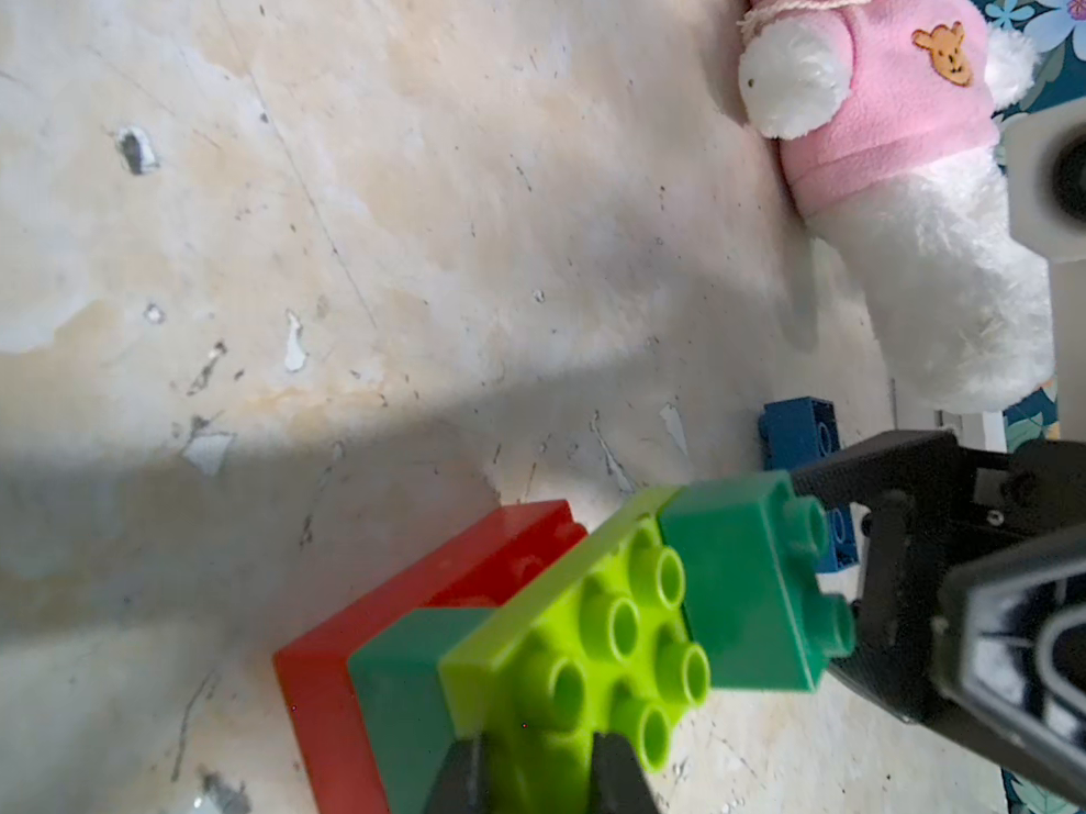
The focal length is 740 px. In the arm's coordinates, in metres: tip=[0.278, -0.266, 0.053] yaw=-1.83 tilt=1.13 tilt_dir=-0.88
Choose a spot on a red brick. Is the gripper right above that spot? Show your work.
Red brick: at (329, 688)
Going straight down, the gripper lands at: (547, 772)
Gap right in the image ≈ -0.014 m
Gap up in the image ≈ 0.010 m
Image right, in the arm's axes = (cos(yaw), sin(yaw)) = (cos(-1.83), sin(-1.83)) = (-0.256, -0.967)
Image up, in the arm's axes = (-sin(yaw), cos(yaw)) = (0.967, -0.256)
Move = gap right × image right + gap up × image up = -0.014 × (-0.256, -0.967) + 0.010 × (0.967, -0.256) = (0.013, 0.011) m
New position = tip + move = (0.278, -0.266) + (0.013, 0.011) = (0.291, -0.255) m
Distance to move = √(0.013² + 0.011²) = 0.017 m
Lined up (within 0.02 m)? 0.017 < 0.02, so yes
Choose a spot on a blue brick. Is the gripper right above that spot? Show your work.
Blue brick: at (796, 431)
Going straight down, the gripper lands at: (547, 772)
Gap right in the image ≈ 0.183 m
Gap up in the image ≈ 0.086 m
Image right, in the arm's axes = (cos(yaw), sin(yaw)) = (cos(-1.83), sin(-1.83)) = (-0.256, -0.967)
Image up, in the arm's axes = (-sin(yaw), cos(yaw)) = (0.967, -0.256)
Move = gap right × image right + gap up × image up = 0.183 × (-0.256, -0.967) + 0.086 × (0.967, -0.256) = (0.036, -0.199) m
New position = tip + move = (0.278, -0.266) + (0.036, -0.199) = (0.314, -0.465) m
Distance to move = √(0.036² + (-0.199)²) = 0.202 m
Lined up (within 0.02 m)? 0.202 ≥ 0.02, so no
